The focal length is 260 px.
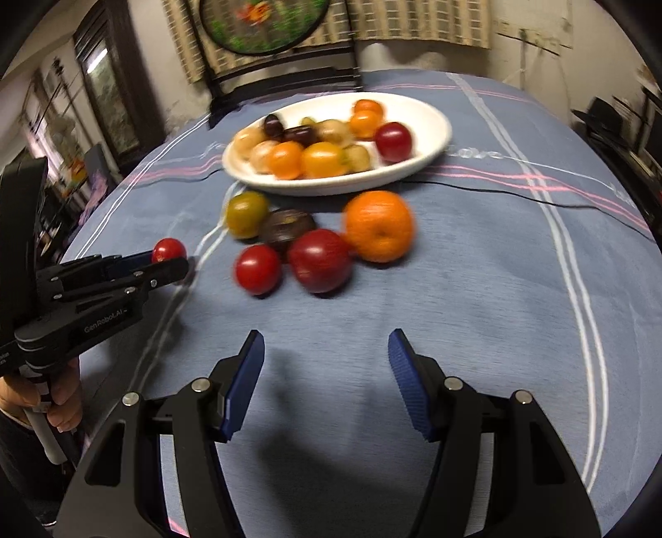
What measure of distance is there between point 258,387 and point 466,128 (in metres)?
0.357

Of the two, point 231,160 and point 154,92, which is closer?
point 231,160

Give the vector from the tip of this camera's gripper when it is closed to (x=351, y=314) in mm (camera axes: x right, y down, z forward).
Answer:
(13, -11, 19)

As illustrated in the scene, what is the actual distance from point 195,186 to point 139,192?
156 mm

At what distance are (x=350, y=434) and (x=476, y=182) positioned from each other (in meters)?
0.223

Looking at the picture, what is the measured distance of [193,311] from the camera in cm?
17.1

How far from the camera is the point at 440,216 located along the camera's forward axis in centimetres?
18.1

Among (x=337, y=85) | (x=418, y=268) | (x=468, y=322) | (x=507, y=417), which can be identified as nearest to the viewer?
(x=507, y=417)

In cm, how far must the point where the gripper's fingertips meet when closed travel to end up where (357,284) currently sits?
4.5

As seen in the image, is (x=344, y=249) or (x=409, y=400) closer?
(x=409, y=400)

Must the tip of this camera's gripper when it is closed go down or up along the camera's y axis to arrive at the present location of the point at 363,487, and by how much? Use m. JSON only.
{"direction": "down", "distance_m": 0.067}

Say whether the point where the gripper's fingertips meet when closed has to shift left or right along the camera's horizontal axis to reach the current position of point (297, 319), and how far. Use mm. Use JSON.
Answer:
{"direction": "left", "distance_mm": 20}

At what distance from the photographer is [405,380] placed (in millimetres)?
91

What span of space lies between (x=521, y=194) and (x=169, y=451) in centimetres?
33.8

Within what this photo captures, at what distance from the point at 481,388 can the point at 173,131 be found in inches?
67.48

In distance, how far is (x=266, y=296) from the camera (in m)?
0.167

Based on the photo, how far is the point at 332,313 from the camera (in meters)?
0.151

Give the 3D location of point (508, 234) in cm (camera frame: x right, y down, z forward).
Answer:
(13.8, -2.7, 15.8)

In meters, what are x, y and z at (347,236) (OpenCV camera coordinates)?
(0.012, -0.021, 0.152)

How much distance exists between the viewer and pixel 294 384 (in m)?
0.128

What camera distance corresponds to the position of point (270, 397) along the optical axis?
0.124m

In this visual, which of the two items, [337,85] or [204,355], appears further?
[337,85]

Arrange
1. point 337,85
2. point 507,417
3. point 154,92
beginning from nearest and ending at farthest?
point 507,417, point 337,85, point 154,92

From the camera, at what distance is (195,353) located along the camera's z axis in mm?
149

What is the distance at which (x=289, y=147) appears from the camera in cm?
21.6

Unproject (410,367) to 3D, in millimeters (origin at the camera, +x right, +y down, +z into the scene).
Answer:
(31, 36, 87)

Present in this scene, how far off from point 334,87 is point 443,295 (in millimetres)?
559
